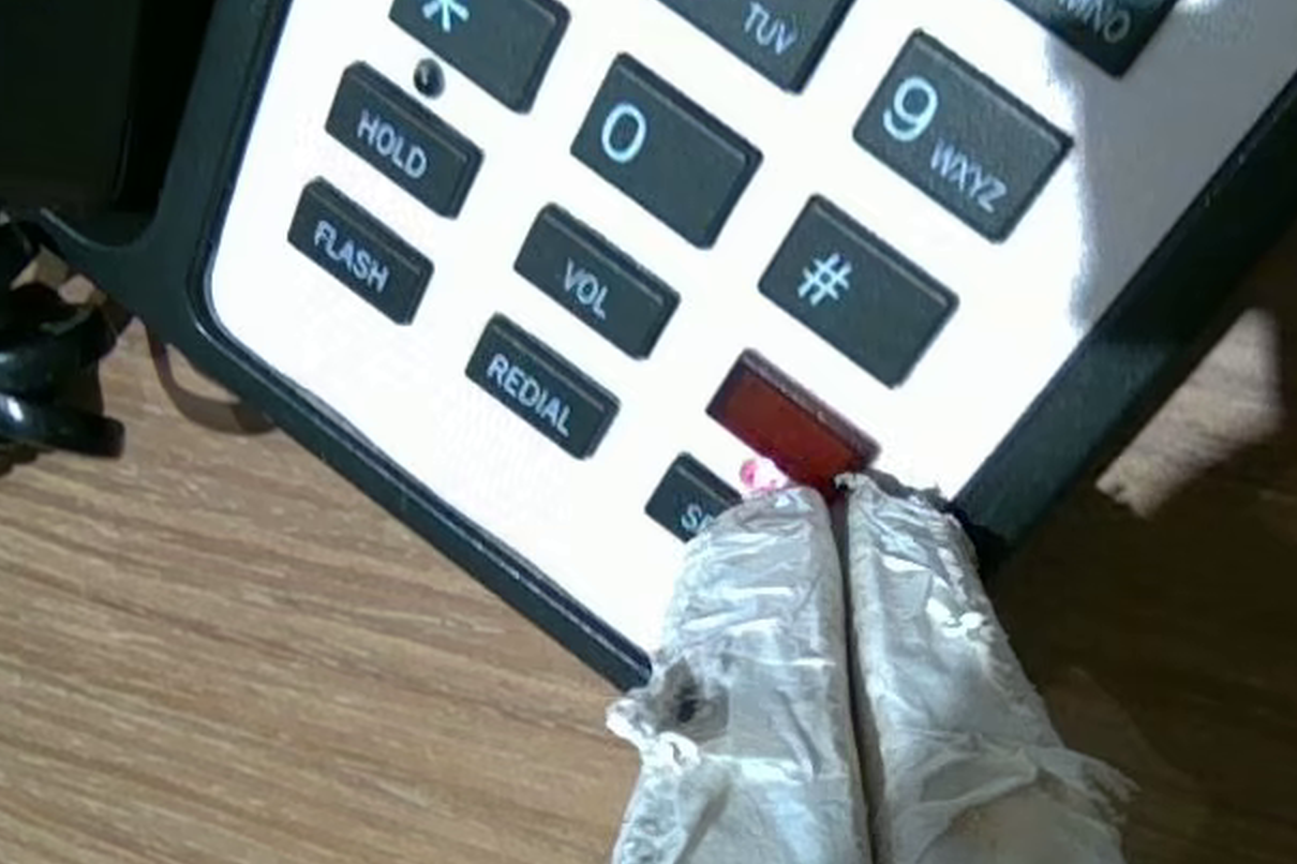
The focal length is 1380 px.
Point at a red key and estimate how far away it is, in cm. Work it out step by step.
Location: (792, 423)
Edge pixels: (726, 380), (849, 473)
Span in pixels = √((849 - 726)² + (473 - 380)²) = 154 px
Real span ≈ 1.3 cm
Distance from the camera = focal length × real span / span in pixels = 1380 × 1.3 / 154 = 11.6 cm
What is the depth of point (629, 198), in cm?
11.5
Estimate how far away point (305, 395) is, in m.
0.136
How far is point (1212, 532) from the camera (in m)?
0.140
